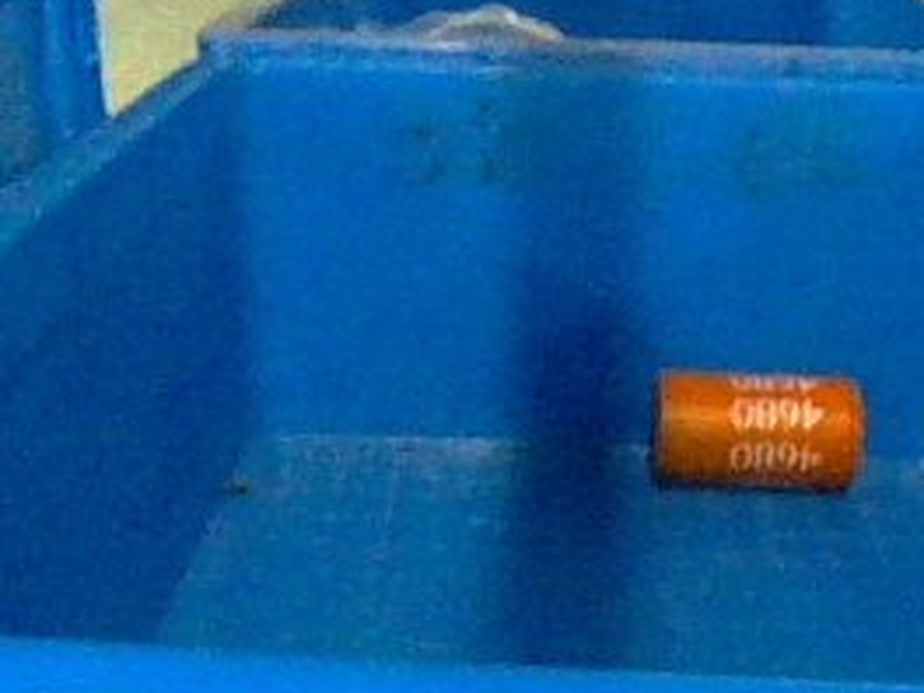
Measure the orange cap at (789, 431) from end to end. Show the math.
Real size ≈ 7.9 cm
Edges: (657, 426), (863, 435)
Size in pixels = sqrt((863 - 657)^2 + (435 - 426)^2) = 206 px
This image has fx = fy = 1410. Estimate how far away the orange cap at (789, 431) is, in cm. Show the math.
Depth = focal length * real size / size in pixels = 1410 * 7.9 / 206 = 54.1 cm
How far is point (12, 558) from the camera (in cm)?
31.5
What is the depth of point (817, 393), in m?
0.54
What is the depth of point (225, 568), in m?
0.50
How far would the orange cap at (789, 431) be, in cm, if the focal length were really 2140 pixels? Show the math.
Depth = focal length * real size / size in pixels = 2140 * 7.9 / 206 = 82.1 cm
